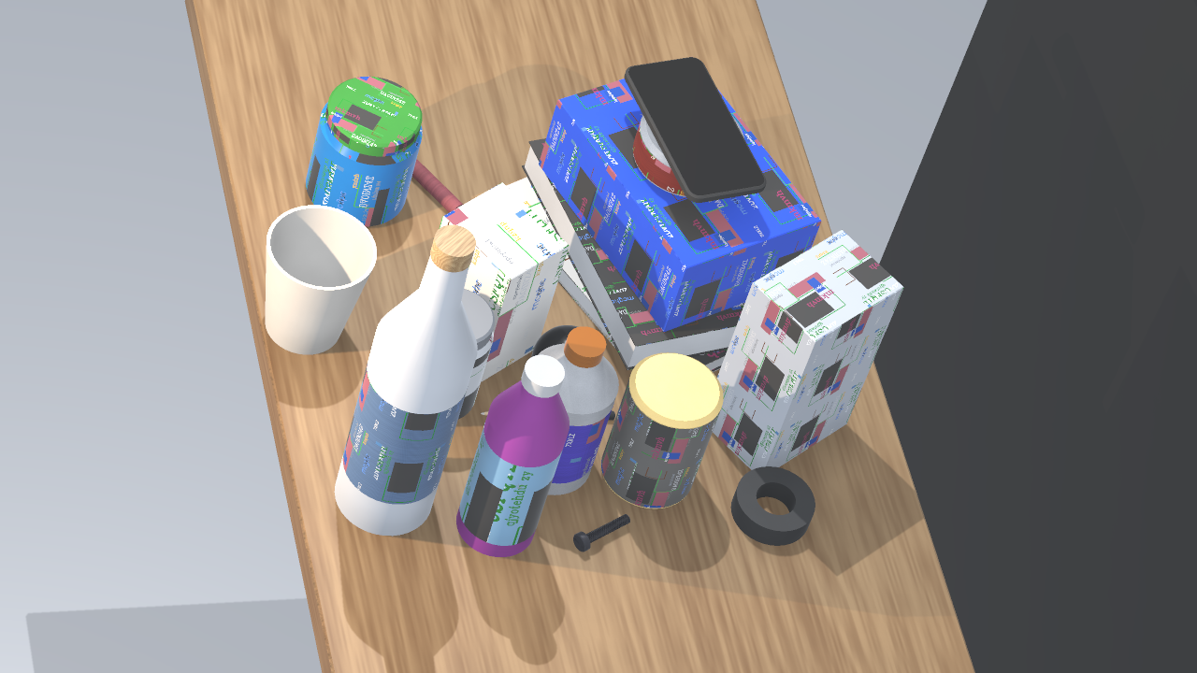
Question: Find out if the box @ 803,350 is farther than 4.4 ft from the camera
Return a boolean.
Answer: true

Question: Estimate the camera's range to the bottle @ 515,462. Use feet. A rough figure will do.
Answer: about 9 ft

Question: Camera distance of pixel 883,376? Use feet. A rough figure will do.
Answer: about 13 ft

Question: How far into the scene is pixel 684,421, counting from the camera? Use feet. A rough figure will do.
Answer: about 10 ft

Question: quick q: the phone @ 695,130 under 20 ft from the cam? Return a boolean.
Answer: true

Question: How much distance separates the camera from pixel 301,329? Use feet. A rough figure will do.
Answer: about 10 ft

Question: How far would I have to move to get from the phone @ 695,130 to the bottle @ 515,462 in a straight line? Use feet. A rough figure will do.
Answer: about 1 ft

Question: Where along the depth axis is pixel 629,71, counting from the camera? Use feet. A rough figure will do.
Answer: about 10 ft

